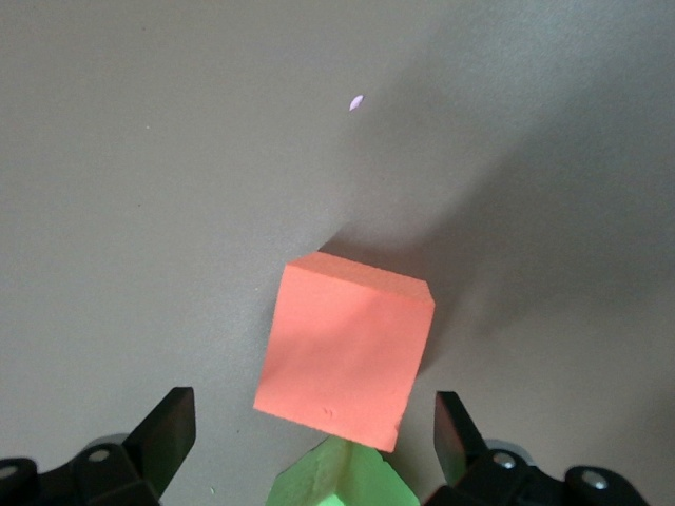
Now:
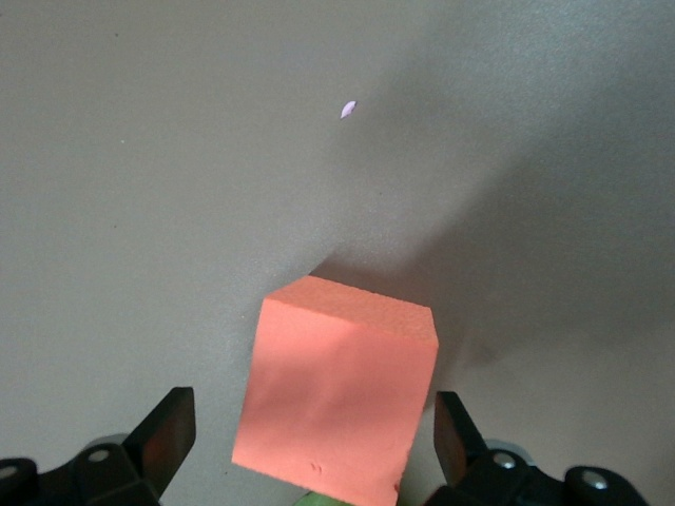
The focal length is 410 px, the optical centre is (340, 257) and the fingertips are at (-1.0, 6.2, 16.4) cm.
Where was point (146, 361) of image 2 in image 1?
[165, 329]
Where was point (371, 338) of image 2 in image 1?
[377, 299]
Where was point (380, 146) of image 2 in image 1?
[384, 136]
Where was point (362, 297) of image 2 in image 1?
[366, 270]
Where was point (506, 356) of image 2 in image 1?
[492, 324]
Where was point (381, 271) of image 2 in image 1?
[382, 248]
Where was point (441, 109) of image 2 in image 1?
[439, 104]
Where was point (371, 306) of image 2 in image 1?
[375, 276]
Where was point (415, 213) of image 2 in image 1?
[413, 197]
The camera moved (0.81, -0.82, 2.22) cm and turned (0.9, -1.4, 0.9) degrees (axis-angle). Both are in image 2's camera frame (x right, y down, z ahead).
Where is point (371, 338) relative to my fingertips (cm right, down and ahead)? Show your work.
In image 1: (377, 299)
Lens distortion: small
Corrected for the turn = (377, 299) rotated by (-0.9, 1.4, -0.9) degrees = (388, 305)
Disparity in y = 305 - 338 = -33 px
Pixels from centre = 305 - 257 = 48 px
Depth = (focal length * move down - pixels from centre * move ahead) / disparity = (410 * (-0.82) - 48 * 2.22) / (-33) = (-336.2 - 106.56) / (-33) = -442.76 / (-33) = 13.4 cm
Right of the camera = (x - centre x) * depth / focal length = (371 - 340) * 13.4 / 410 = 1.0 cm
Down from the camera = (y - centre y) * depth / focal length = (338 - 257) * 13.4 / 410 = 2.6 cm
Offset = (right, down, depth) - fingertips = (1.0, 2.6, 13.4) - (-1.0, 6.2, 16.4) = (2.0, -3.6, -3.0) cm
Would closing now pinch that exact spot? no
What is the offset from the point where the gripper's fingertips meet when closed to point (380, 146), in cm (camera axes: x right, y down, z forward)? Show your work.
In image 1: (384, 136)
Lens distortion: small
Corrected for the turn = (384, 136) rotated by (-0.9, 1.4, -0.9) degrees = (392, 142)
Disparity in x = 392 - 380 = 12 px
Pixels from centre = 392 - 340 = 52 px
Depth = (focal length * move right - pixels from centre * move ahead) / disparity = (410 * 0.81 - 52 * 2.22) / 12 = (332.1 - 115.44) / 12 = 216.66 / 12 = 18.1 cm
Right of the camera = (x - centre x) * depth / focal length = (380 - 340) * 18.1 / 410 = 1.8 cm
Down from the camera = (y - centre y) * depth / focal length = (146 - 257) * 18.1 / 410 = -4.9 cm
Offset = (right, down, depth) - fingertips = (1.8, -4.9, 18.1) - (-1.0, 6.2, 16.4) = (2.8, -11.1, 1.7) cm
Would closing now pinch that exact spot? no
